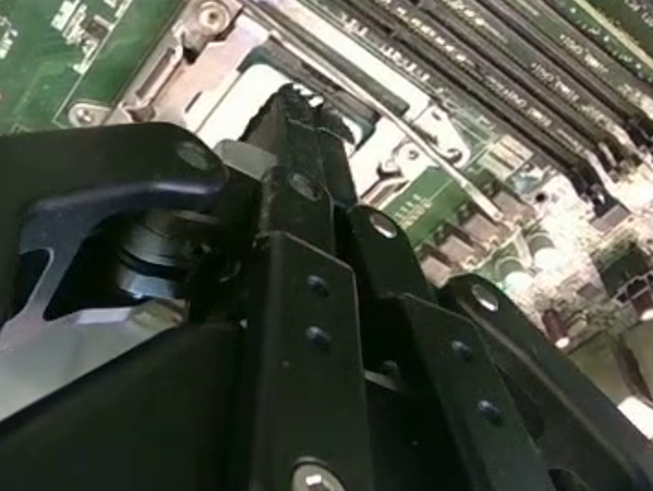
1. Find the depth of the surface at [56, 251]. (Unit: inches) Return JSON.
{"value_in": 3.5}
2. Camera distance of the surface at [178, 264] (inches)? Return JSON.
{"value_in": 4.3}
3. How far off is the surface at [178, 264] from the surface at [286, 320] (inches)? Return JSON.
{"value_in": 1.2}
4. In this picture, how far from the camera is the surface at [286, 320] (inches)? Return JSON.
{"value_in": 3.3}
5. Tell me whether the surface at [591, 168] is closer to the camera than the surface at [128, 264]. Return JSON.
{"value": false}
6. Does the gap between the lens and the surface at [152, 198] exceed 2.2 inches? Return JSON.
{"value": true}
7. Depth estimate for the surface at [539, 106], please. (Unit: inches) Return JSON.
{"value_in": 8.1}
